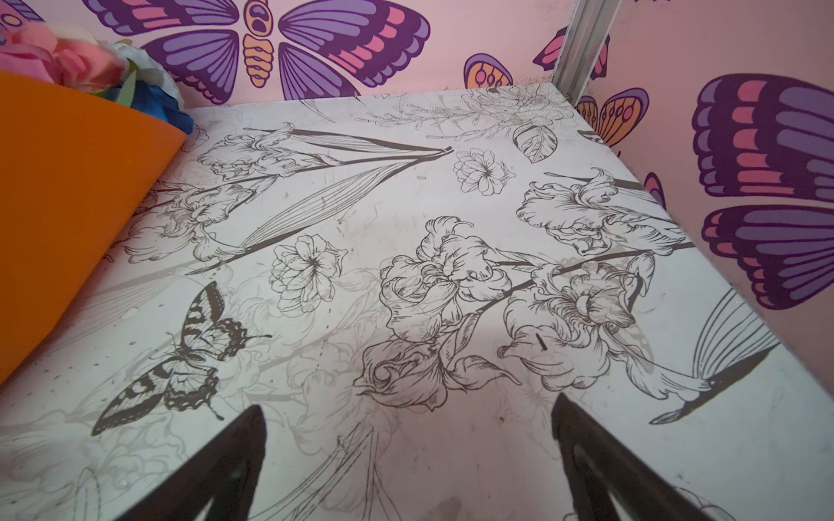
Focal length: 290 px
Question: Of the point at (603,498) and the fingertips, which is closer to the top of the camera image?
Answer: The fingertips are closer to the top edge than the point at (603,498).

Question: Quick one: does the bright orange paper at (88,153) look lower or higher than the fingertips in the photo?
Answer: The bright orange paper at (88,153) is higher in the photo.

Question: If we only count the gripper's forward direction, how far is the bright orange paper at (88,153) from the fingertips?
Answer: 14.8 centimeters or so.

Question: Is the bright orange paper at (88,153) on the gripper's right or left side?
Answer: Left!

